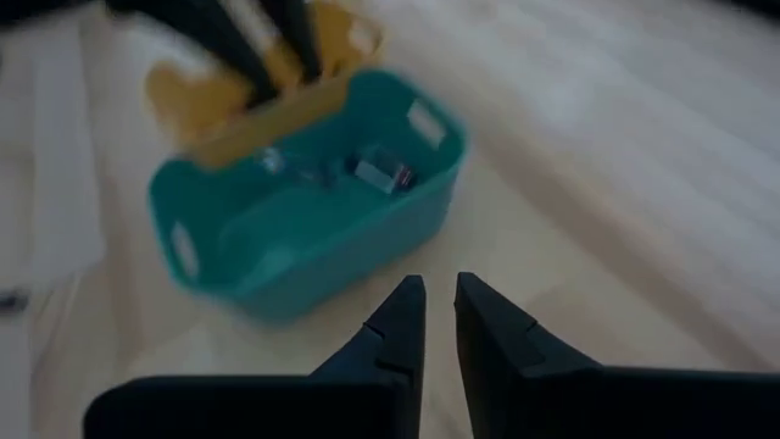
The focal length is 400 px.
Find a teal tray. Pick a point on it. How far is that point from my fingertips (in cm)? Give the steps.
Where the fingertips would meet: at (432, 290), depth ≈ 10.9 cm
Teal tray: at (272, 238), depth ≈ 25.0 cm
Forward = object depth - fingertip depth = 25.0 - 10.9 = 14.1 cm
Right of the fingertips ≈ -8.6 cm
Down from the fingertips ≈ -0.8 cm
Total distance = √(forward² + right² + down²) = √(14.1² + (-8.6)² + (-0.8)²) = 16.5 cm
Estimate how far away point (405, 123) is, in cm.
25.0
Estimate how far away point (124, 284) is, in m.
0.244
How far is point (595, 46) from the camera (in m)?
0.331
